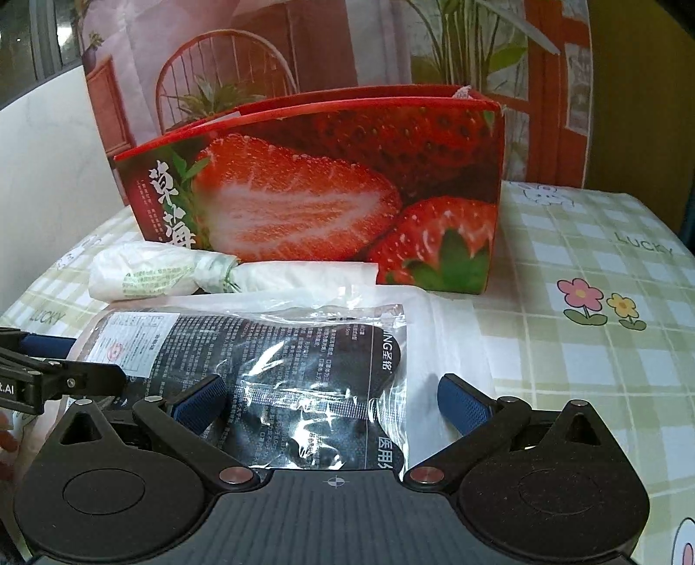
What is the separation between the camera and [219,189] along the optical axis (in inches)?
9.00

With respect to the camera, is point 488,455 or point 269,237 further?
point 269,237

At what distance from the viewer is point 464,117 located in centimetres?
15.0

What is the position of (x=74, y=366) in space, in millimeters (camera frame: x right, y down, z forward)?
(-141, 34, 132)

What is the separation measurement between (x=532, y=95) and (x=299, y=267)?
492mm

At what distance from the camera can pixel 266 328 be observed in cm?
17.5

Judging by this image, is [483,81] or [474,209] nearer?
[474,209]

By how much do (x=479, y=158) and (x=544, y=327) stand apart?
122 millimetres

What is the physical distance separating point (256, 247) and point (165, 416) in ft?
0.638

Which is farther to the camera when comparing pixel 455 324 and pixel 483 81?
pixel 483 81

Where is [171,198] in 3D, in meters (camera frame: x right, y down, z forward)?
(-0.144, -0.093, 0.249)

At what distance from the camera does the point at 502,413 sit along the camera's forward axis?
0.080m

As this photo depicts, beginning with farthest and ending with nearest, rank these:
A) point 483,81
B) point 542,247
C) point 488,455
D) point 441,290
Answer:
point 483,81, point 542,247, point 441,290, point 488,455

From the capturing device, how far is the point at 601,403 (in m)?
0.138

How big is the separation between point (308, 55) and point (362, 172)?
0.479m

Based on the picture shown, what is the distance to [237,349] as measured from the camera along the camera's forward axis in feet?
0.553

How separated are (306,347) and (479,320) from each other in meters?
0.123

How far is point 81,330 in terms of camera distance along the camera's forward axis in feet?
0.828

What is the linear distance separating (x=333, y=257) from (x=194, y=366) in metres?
0.130

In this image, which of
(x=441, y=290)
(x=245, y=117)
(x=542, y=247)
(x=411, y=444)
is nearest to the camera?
(x=411, y=444)

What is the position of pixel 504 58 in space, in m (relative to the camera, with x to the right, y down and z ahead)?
(0.272, -0.394, 0.355)

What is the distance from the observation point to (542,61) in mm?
327

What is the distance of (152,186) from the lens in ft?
0.809
